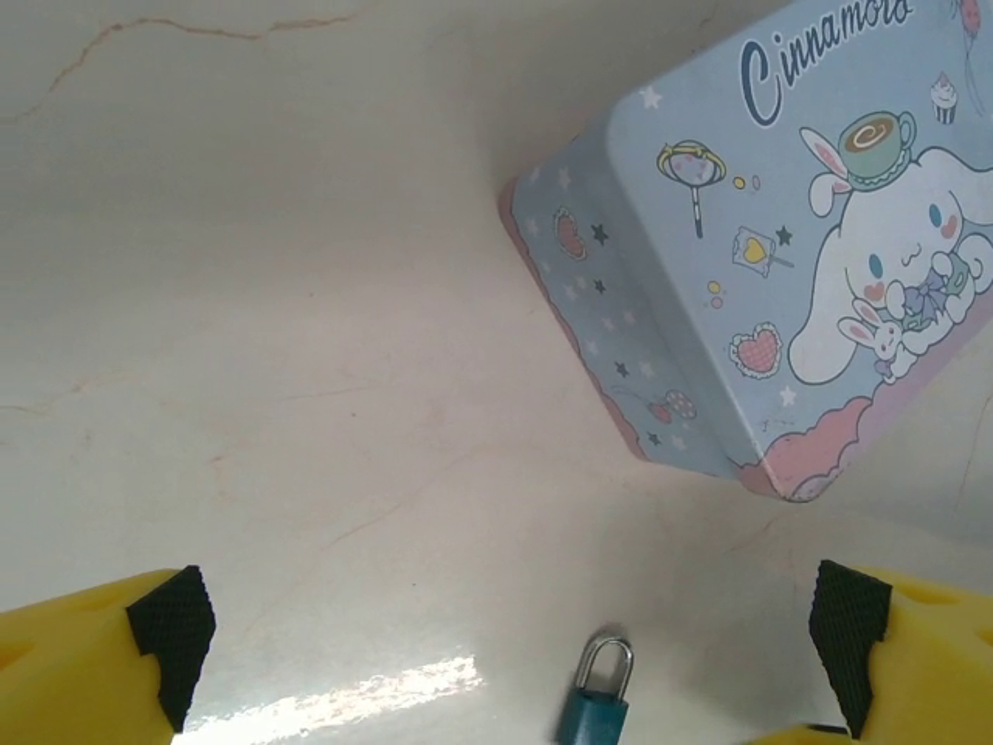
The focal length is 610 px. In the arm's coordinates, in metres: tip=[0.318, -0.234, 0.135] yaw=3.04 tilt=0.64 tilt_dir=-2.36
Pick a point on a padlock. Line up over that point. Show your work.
Padlock: pixel (595, 714)
Spot straight below the gripper: (356, 489)
Error right in the image ≈ 0.083 m
Error up in the image ≈ -0.088 m
Image right, in the arm's axes = (cos(yaw), sin(yaw)) = (cos(3.04), sin(3.04)) = (-0.995, 0.101)
Image up, in the arm's axes = (-sin(yaw), cos(yaw)) = (-0.101, -0.995)
Move = error right · image right + error up · image up = 0.083 · (-0.995, 0.101) + (-0.088) · (-0.101, -0.995) = (-0.074, 0.096) m
New position = tip + move = (0.318, -0.234) + (-0.074, 0.096) = (0.244, -0.138) m
Length of the move = √((-0.074)² + 0.096²) = 0.121 m
Lined up already (within 0.02 m)? 0.121 ≥ 0.02, so no
